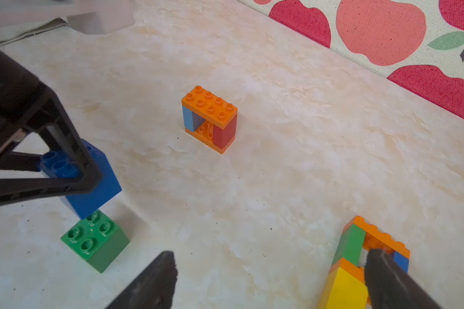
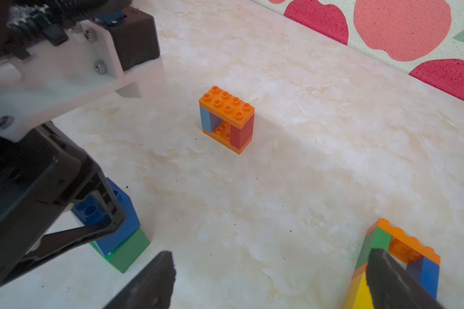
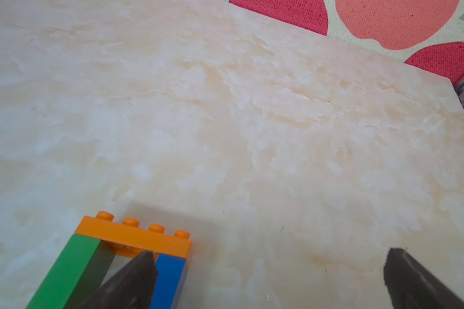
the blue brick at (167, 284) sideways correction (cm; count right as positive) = -5.5
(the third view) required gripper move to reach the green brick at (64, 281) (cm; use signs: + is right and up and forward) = [-10.5, -3.3, 1.4]
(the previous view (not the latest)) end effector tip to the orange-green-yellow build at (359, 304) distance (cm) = 16.6
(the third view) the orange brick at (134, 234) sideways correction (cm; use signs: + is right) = -8.0
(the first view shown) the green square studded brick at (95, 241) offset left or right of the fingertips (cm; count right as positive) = -14.6
